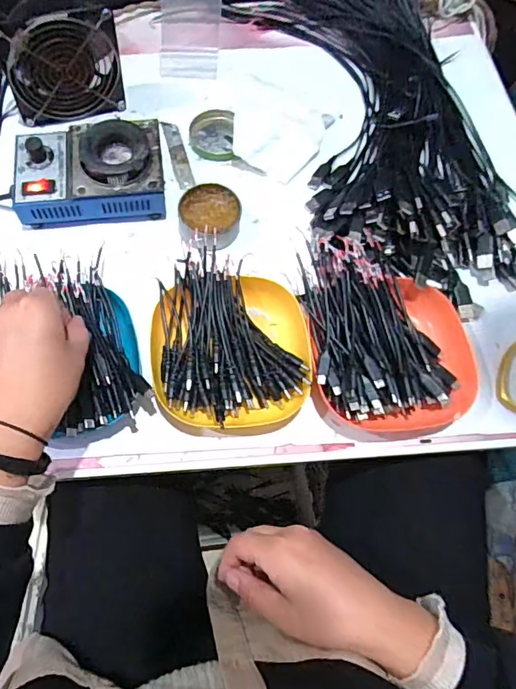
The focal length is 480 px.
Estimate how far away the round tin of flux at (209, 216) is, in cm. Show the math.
Endpoints: (209, 183), (209, 247)
Real size ≈ 6.6 cm
Apparent size = 247 - 183 = 64 px
Depth = focal length * real size / apparent size = 480 * 6.6 / 64 = 49.5 cm
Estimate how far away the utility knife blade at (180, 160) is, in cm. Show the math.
Endpoints: (166, 122), (186, 189)
Real size ≈ 7.9 cm
Apparent size = sqrt((186 - 166)^2 + (189 - 122)^2) = 70 px
Depth = focal length * real size / apparent size = 480 * 7.9 / 70 = 54.2 cm
